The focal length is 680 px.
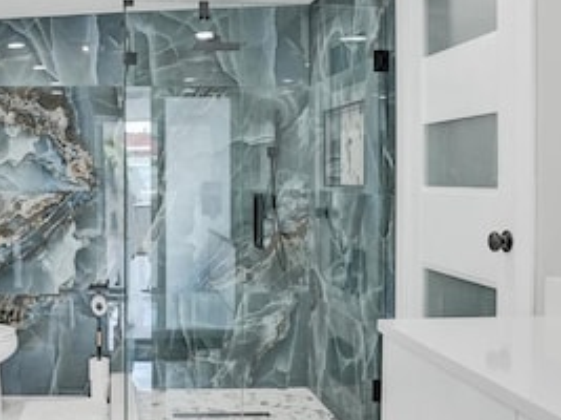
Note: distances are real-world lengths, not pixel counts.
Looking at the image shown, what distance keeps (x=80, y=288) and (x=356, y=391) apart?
171 cm

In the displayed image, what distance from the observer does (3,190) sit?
3839mm

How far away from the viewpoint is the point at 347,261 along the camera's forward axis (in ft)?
10.9

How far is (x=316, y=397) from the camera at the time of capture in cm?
334

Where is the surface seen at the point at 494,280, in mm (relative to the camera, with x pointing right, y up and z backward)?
(631, -208, -2278)

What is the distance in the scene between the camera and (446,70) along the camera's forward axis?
100 inches

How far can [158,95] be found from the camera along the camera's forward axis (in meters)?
3.10

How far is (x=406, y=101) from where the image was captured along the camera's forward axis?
2816mm

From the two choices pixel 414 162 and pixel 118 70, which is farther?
pixel 118 70

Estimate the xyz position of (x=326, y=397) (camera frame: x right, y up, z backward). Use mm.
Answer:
(187, -863, -3321)

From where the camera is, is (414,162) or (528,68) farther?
(414,162)

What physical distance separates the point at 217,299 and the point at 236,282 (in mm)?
119

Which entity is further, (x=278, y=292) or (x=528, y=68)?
(x=278, y=292)

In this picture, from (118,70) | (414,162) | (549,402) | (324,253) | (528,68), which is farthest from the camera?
(118,70)

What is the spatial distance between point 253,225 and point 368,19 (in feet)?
3.47

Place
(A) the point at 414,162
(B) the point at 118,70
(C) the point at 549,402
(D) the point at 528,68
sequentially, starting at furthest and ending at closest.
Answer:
(B) the point at 118,70
(A) the point at 414,162
(D) the point at 528,68
(C) the point at 549,402

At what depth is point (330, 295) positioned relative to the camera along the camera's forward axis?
3381mm

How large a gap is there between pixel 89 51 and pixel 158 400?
2051 millimetres

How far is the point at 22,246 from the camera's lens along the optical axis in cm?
388

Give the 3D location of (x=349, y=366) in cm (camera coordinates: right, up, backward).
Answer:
(29, -71, -330)

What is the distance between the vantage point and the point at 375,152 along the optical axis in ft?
10.2

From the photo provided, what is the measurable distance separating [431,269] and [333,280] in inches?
28.8

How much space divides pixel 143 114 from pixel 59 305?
148 centimetres
